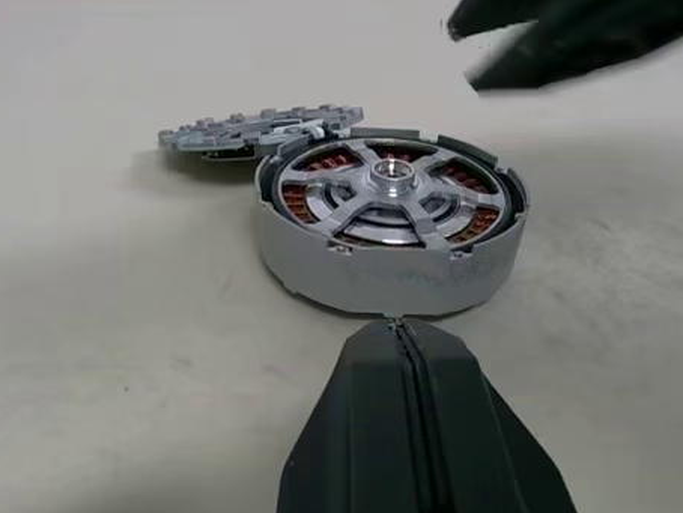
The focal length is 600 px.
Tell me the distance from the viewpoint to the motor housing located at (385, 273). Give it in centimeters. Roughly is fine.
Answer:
It's 17 centimeters away.
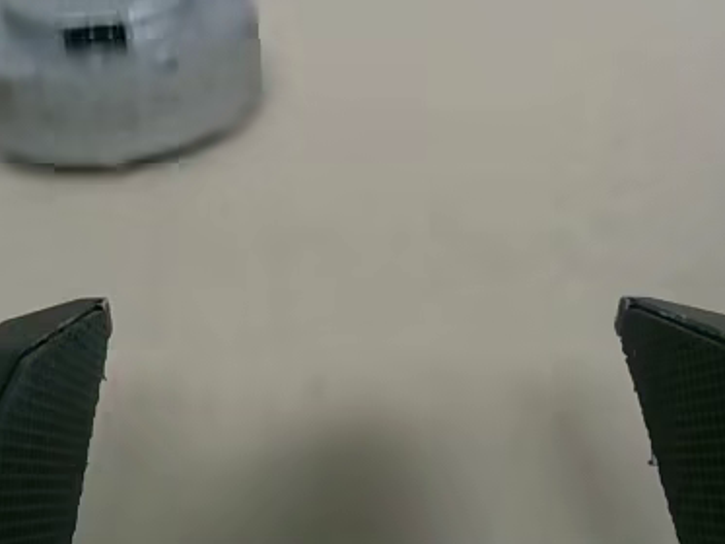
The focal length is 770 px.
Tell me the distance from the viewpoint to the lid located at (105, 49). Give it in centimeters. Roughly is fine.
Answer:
It's 17 centimeters away.
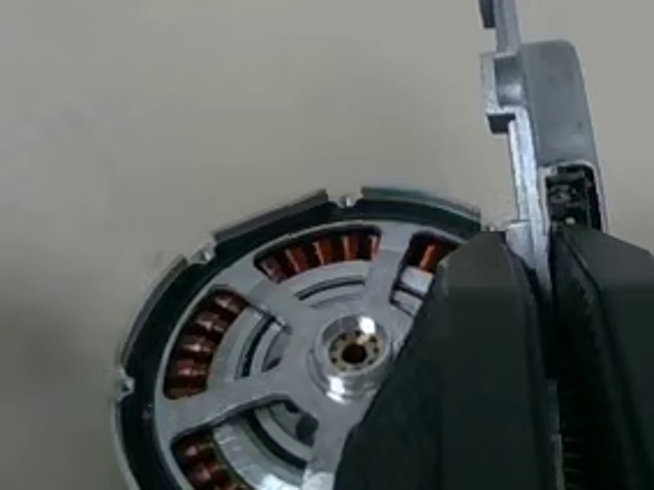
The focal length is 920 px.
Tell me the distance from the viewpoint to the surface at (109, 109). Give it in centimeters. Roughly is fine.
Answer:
It's 27 centimeters away.
